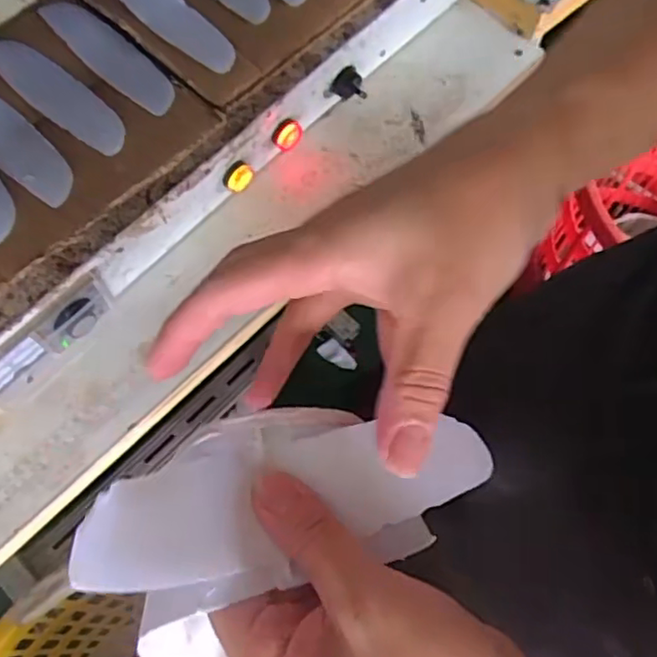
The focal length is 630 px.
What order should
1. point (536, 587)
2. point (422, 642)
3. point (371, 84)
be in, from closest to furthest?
point (422, 642)
point (536, 587)
point (371, 84)

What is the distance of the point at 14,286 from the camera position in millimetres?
469

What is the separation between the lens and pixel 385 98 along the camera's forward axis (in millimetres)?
657

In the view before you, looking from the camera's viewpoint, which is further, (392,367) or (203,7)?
(203,7)

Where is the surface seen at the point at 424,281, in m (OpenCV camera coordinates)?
(0.030, -0.015, 0.200)

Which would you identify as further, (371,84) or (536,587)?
(371,84)

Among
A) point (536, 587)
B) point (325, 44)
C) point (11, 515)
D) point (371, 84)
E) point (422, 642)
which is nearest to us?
point (422, 642)

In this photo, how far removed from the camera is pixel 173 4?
57.3 centimetres

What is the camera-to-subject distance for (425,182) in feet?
0.652

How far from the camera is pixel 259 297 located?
8.71 inches

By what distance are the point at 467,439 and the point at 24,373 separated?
15.56 inches

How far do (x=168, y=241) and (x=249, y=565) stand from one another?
0.412 metres

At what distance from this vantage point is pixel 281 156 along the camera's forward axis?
2.037 ft

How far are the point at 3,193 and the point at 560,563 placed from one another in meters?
0.468

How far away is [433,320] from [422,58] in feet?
1.842

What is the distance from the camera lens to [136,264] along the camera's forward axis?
561 mm

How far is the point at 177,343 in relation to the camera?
23.6 centimetres

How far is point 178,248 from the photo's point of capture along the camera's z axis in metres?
0.579

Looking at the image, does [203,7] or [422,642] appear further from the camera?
[203,7]

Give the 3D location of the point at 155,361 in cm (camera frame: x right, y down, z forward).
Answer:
(-6.6, 1.2, 23.9)

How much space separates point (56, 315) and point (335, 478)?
33.8 centimetres

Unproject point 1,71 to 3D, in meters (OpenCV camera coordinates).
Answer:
(-0.283, -0.222, 0.532)

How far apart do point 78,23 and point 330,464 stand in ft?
1.679
